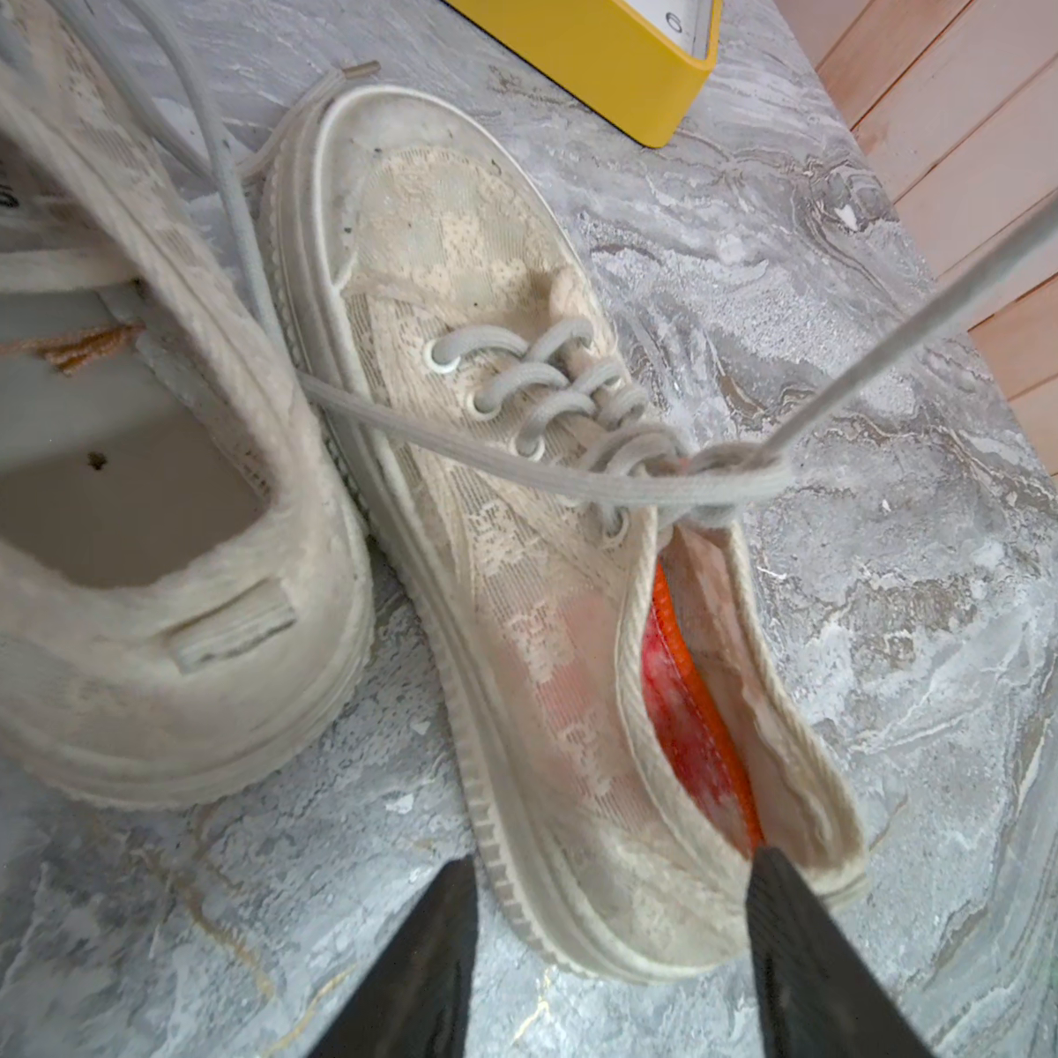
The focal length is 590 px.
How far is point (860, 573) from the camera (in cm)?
28.5
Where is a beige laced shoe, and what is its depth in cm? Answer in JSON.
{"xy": [438, 302], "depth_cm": 15.5}
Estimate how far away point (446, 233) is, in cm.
16.5
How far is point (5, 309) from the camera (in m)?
0.13
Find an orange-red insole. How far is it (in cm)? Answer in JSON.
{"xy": [696, 743], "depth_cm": 14.6}
